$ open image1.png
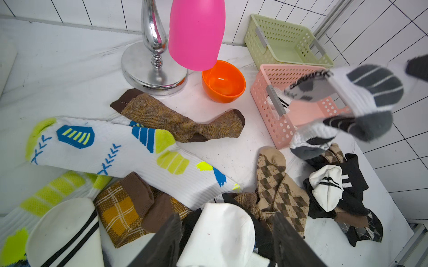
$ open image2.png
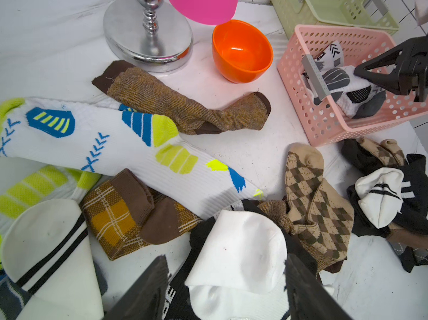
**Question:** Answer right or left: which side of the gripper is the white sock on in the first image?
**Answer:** Right.

